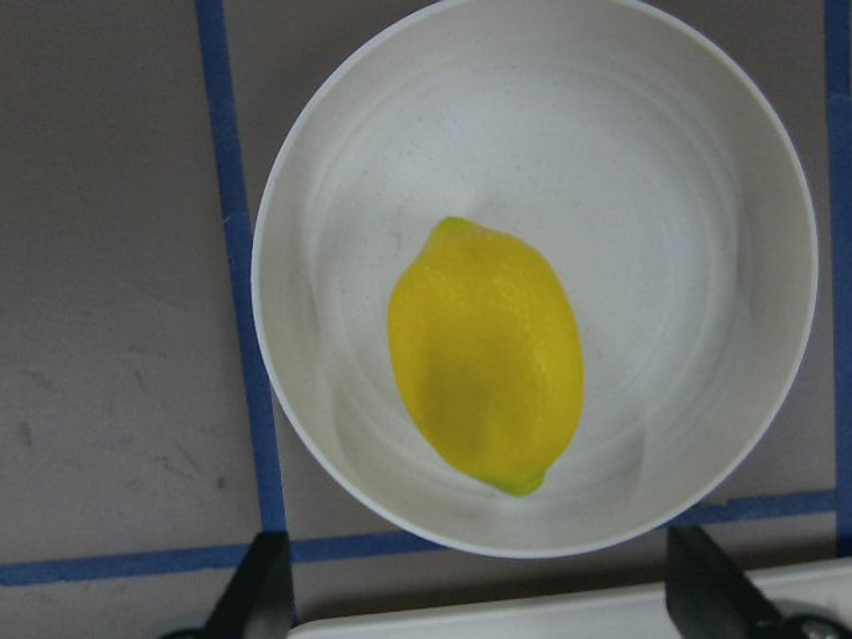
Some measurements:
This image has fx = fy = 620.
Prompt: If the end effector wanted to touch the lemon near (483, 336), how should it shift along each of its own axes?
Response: right by 0.004 m, up by 0.050 m, forward by 0.029 m

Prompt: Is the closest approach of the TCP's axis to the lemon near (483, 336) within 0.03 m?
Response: nope

